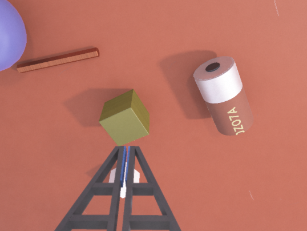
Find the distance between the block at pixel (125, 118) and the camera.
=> The block at pixel (125, 118) sits about 7.9 in away.
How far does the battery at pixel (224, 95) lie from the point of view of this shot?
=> The camera is 7.4 in from the battery at pixel (224, 95).
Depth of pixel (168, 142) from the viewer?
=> Somewhere near 10.2 in.
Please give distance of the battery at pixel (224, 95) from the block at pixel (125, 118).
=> My estimate is 3.2 in.
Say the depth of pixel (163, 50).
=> The depth is 7.9 in.
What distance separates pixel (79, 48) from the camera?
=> It's about 7.8 in away.
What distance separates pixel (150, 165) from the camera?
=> 11.0 in from the camera.
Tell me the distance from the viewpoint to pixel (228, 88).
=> That's 7.3 in.
